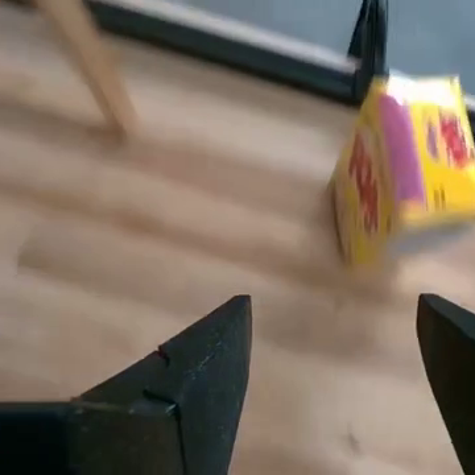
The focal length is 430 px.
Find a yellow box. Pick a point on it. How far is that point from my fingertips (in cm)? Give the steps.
Where the fingertips would meet: pixel (341, 311), depth: about 10.9 cm
Yellow box: pixel (407, 177), depth: about 18.3 cm
Forward = object depth - fingertip depth = 18.3 - 10.9 = 7.4 cm
Right of the fingertips: about 3.5 cm
Down from the fingertips: about -4.5 cm
Total distance = sqrt(forward^2 + right^2 + down^2) = sqrt(7.4^2 + 3.5^2 + (-4.5)^2) = 9.3 cm
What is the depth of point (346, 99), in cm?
31.8
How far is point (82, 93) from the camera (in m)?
0.312
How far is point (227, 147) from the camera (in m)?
0.311
